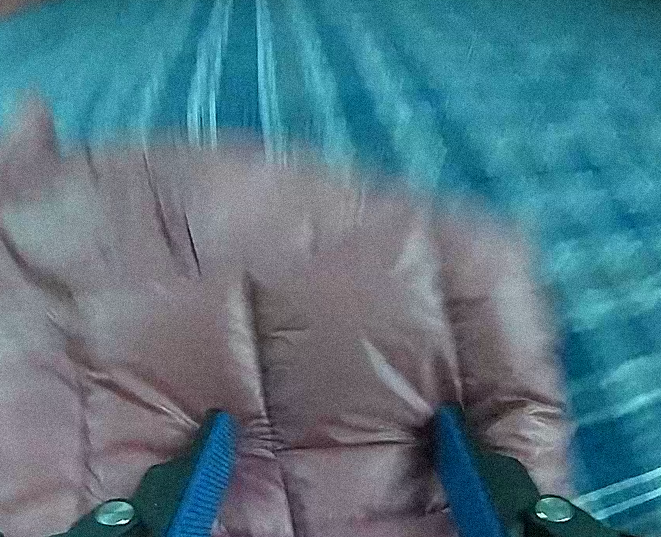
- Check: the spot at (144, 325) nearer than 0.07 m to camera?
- no
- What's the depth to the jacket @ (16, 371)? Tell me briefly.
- Approximately 0.124 m.
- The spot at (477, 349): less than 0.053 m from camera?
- no
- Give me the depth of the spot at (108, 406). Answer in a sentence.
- I'd say 0.119 m.
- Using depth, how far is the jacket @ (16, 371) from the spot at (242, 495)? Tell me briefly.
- Approximately 0.083 m.
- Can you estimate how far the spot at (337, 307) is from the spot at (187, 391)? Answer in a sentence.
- I'd say 0.046 m.
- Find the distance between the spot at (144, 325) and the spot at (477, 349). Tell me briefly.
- Around 0.092 m, point to point.
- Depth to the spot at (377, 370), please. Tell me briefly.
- About 0.117 m.
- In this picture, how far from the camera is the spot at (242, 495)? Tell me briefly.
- Approximately 0.102 m.
